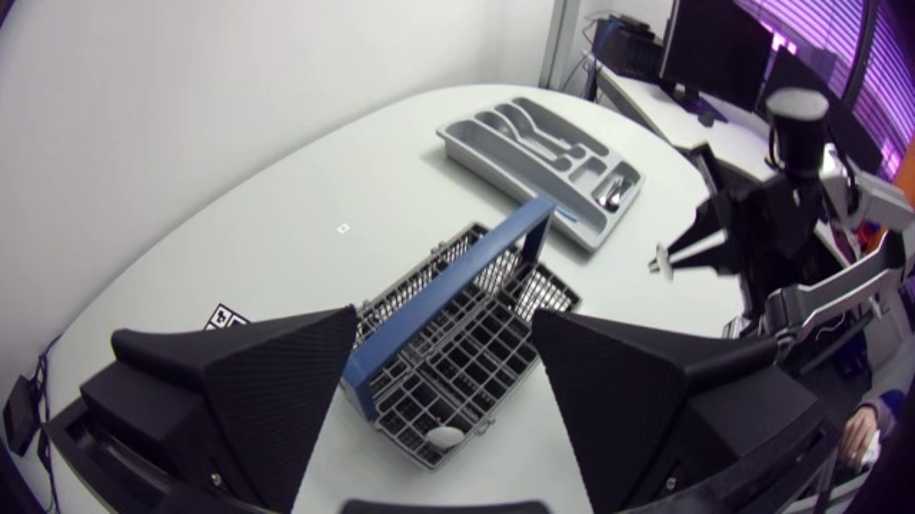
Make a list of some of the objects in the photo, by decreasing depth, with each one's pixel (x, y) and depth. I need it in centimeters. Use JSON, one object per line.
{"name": "gray cutlery tray", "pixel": [525, 149], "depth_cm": 57.1}
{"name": "metal spoon", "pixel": [601, 194], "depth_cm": 56.7}
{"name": "metal spoon", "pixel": [612, 200], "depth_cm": 55.2}
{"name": "dishwasher cutlery basket", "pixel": [432, 360], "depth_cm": 25.6}

